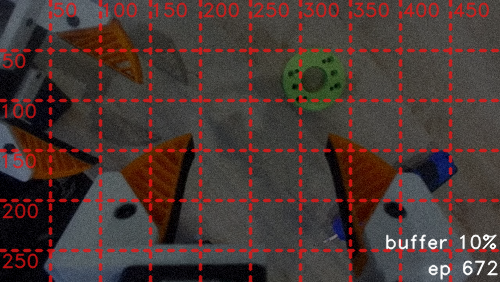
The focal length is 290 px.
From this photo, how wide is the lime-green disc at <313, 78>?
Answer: 8.9 centimetres
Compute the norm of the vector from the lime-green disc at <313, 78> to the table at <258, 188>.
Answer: 19.4 centimetres
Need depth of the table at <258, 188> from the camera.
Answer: 46.7 centimetres
